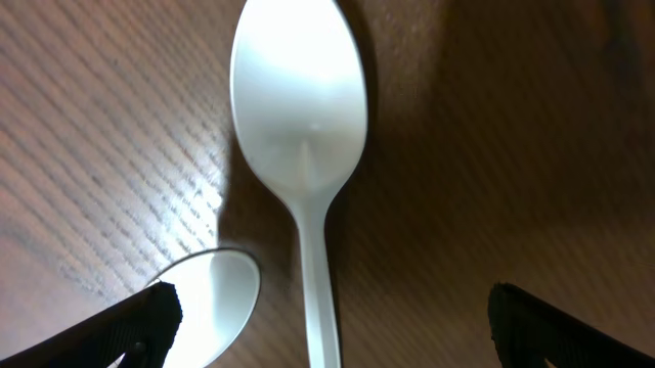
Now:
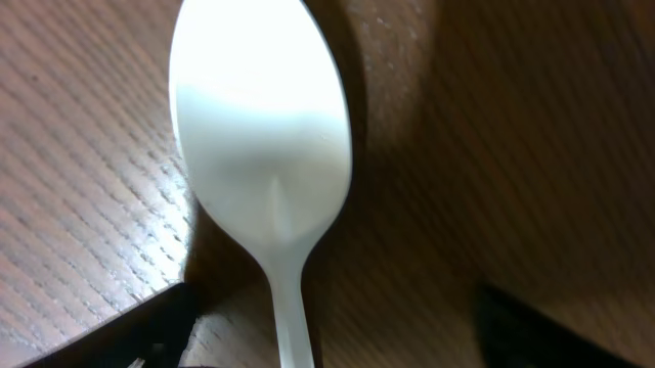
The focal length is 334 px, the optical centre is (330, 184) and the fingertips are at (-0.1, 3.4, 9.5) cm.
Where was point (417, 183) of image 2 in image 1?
[418, 147]
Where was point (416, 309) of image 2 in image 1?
[418, 256]
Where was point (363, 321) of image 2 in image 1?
[374, 267]
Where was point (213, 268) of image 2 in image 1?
[249, 220]
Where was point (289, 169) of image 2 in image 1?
[317, 131]
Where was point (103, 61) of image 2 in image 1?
[171, 49]
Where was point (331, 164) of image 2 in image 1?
[350, 127]
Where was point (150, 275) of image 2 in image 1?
[197, 227]
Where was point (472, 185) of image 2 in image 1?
[462, 150]
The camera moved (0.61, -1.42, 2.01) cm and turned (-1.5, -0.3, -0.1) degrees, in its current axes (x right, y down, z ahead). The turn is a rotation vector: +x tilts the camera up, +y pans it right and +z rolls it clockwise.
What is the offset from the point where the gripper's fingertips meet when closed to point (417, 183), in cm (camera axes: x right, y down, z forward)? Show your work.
Same point in image 1: (418, 147)
Lens distortion: small
Corrected for the turn = (418, 147) rotated by (1.5, 0.3, 0.1) degrees = (420, 138)
Disparity in y = 138 - 183 = -45 px
Pixels from centre = 138 - 184 = -46 px
Depth = (focal length * move down - pixels from centre * move ahead) / disparity = (334 * (-1.42) - (-46) * 2.01) / (-45) = (-474.28 - (-92.46)) / (-45) = -381.82 / (-45) = 8.5 cm
Right of the camera = (x - centre x) * depth / focal length = (417 - 330) * 8.5 / 334 = 2.2 cm
Down from the camera = (y - centre y) * depth / focal length = (183 - 184) * 8.5 / 334 = 0.0 cm
Offset = (right, down, depth) - fingertips = (2.2, 0.0, 8.5) - (-0.1, 3.4, 9.5) = (2.3, -3.4, -1.0) cm
Would the fingertips close on that exact spot? no
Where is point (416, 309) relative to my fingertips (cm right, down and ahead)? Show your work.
Same point in image 1: (418, 256)
Lens distortion: small
Corrected for the turn = (418, 256) rotated by (1.5, 0.3, 0.1) degrees = (419, 247)
Disparity in y = 247 - 309 = -62 px
Pixels from centre = 247 - 184 = 63 px
Depth = (focal length * move down - pixels from centre * move ahead) / disparity = (334 * (-1.42) - 63 * 2.01) / (-62) = (-474.28 - 126.63) / (-62) = -600.91 / (-62) = 9.7 cm
Right of the camera = (x - centre x) * depth / focal length = (416 - 330) * 9.7 / 334 = 2.5 cm
Down from the camera = (y - centre y) * depth / focal length = (309 - 184) * 9.7 / 334 = 3.6 cm
Offset = (right, down, depth) - fingertips = (2.5, 3.6, 9.7) - (-0.1, 3.4, 9.5) = (2.6, 0.2, 0.2) cm
Would the fingertips close on that exact spot? maybe
